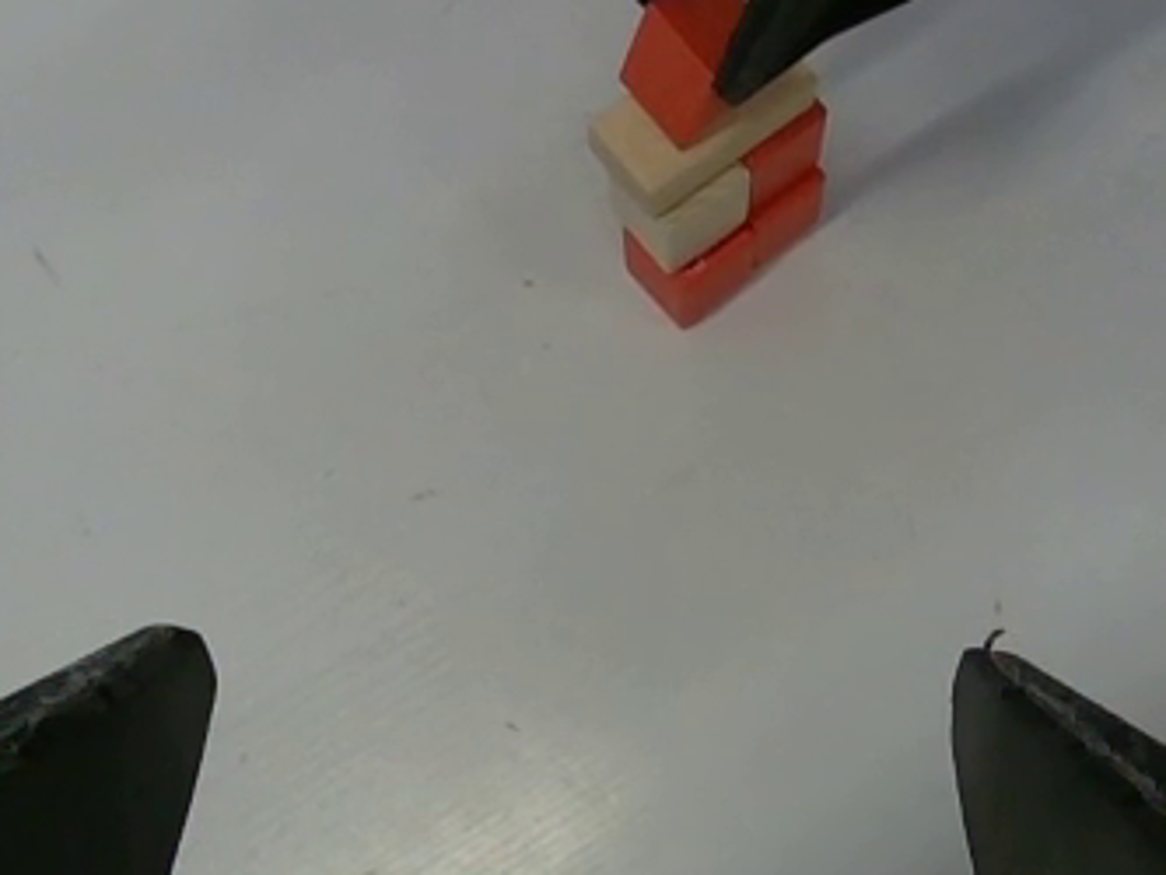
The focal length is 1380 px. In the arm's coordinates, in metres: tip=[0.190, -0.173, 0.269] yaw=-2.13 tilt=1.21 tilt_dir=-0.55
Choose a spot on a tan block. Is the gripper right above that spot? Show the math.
Tan block: pixel (663, 173)
Going straight down, the gripper lands at: (624, 863)
Gap right in the image ≈ 0.011 m
Gap up in the image ≈ 0.174 m
Image right, in the arm's axes = (cos(yaw), sin(yaw)) = (cos(-2.13), sin(-2.13)) = (-0.531, -0.848)
Image up, in the arm's axes = (-sin(yaw), cos(yaw)) = (0.848, -0.531)
Move = gap right × image right + gap up × image up = 0.011 × (-0.531, -0.848) + 0.174 × (0.848, -0.531) = (0.142, -0.102) m
Goal = tip + move = (0.190, -0.173) + (0.142, -0.102) = (0.332, -0.275) m
Distance to move = √(0.142² + (-0.102)²) = 0.175 m
Lined up (within 0.02 m)? 0.175 ≥ 0.02, so no
